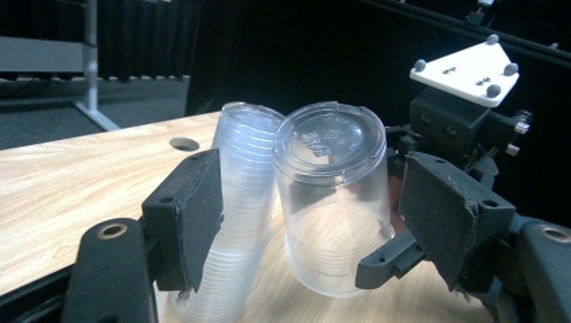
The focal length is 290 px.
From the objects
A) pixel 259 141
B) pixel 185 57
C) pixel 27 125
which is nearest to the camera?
pixel 259 141

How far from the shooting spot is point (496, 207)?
0.07 m

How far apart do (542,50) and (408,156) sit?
0.89 metres

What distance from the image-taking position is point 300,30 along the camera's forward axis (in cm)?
108.9

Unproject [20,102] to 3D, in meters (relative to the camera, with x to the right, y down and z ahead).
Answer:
(-1.397, -0.311, 1.532)

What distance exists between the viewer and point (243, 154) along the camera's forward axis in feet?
0.61

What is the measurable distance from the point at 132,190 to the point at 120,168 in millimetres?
51

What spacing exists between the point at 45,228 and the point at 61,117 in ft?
5.20

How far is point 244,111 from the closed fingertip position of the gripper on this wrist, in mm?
101

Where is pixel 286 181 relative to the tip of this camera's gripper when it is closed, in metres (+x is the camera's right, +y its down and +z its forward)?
(-0.009, 0.003, 0.045)

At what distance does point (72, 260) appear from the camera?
264mm

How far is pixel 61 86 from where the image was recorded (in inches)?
71.48

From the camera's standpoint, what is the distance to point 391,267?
0.507ft

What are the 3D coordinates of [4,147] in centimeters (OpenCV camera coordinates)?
(-117.0, -6.1, 121.1)

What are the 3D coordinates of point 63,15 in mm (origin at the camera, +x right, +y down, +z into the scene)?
(-1247, -825, 1633)

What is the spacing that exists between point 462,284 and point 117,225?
87 mm

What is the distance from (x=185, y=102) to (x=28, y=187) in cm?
199.2

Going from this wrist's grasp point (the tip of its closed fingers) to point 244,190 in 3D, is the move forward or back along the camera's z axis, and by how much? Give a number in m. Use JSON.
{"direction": "forward", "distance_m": 0.082}

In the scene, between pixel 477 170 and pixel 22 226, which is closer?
pixel 477 170

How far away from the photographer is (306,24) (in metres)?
1.07

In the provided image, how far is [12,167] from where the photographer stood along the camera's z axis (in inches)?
13.37

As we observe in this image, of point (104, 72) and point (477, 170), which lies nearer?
point (477, 170)

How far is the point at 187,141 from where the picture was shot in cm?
52.0

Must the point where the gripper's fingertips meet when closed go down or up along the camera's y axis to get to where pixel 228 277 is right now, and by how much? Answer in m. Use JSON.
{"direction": "down", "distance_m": 0.080}

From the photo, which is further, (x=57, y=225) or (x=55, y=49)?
(x=55, y=49)

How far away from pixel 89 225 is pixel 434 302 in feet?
1.33

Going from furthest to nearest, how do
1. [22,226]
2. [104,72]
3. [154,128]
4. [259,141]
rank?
[104,72] > [154,128] > [22,226] > [259,141]
